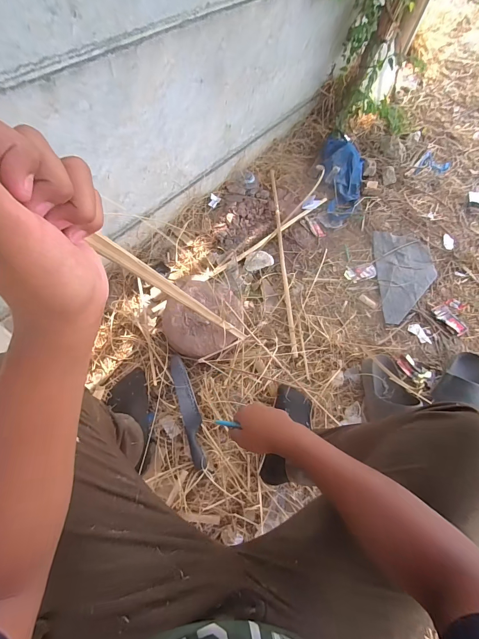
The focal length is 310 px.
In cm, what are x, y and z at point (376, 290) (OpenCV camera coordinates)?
(44.5, -9.3, 99.8)

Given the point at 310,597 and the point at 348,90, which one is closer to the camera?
the point at 310,597

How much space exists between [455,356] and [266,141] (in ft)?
3.343

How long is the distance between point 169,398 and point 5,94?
67.1 cm

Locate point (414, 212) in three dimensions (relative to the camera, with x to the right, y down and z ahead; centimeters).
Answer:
(66.7, -40.7, 116.7)

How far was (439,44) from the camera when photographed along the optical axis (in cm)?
176.0

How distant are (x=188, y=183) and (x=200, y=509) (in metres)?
0.914

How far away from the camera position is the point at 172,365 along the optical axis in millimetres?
811

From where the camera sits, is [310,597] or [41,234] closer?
[41,234]

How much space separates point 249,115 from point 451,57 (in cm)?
152.8

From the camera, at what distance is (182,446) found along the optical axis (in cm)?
74.5

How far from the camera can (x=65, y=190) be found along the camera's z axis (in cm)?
17.2

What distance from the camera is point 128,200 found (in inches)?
33.03

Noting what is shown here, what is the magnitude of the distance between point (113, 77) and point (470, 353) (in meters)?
1.099

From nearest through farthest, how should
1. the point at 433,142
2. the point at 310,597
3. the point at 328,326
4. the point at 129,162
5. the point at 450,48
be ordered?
the point at 310,597, the point at 129,162, the point at 328,326, the point at 433,142, the point at 450,48

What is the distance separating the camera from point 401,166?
1.288m

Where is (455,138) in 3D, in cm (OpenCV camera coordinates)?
(98.4, -82.5, 140.0)

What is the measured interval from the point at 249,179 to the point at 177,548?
3.762 feet

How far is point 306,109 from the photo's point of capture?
1327mm

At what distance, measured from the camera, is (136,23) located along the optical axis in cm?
58.0

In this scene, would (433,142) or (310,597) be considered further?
(433,142)

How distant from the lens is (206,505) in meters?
0.666

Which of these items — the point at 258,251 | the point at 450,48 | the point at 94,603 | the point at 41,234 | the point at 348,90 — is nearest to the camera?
the point at 41,234
